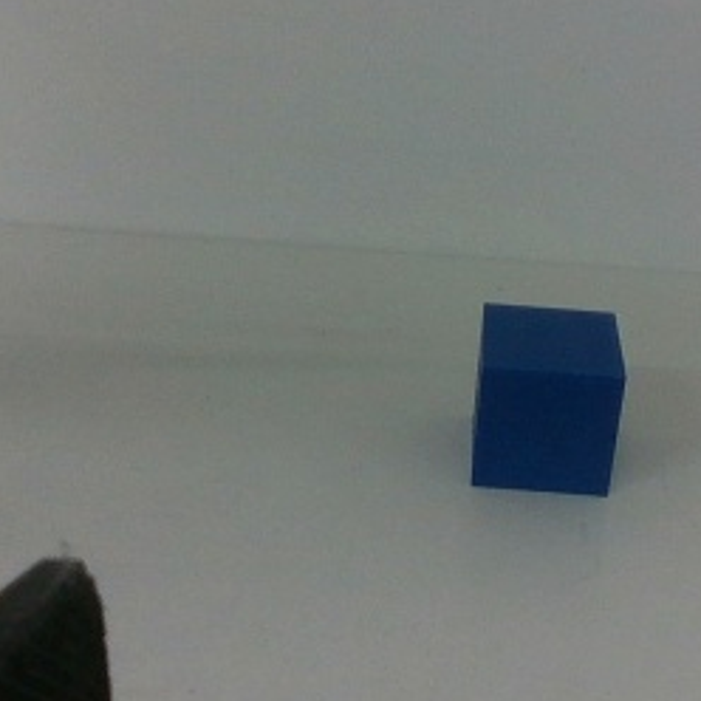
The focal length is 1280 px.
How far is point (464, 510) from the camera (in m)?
0.46
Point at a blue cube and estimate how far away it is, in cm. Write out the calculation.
Position in the image: (552, 357)
Edge pixels: (542, 491), (558, 308)
Apparent span = √((558 - 542)² + (491 - 308)²) = 184 px
Real span ≈ 6.7 cm
Depth = focal length × real span / apparent span = 1280 × 6.7 / 184 = 46.6 cm
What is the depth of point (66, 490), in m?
0.45
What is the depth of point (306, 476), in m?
0.47
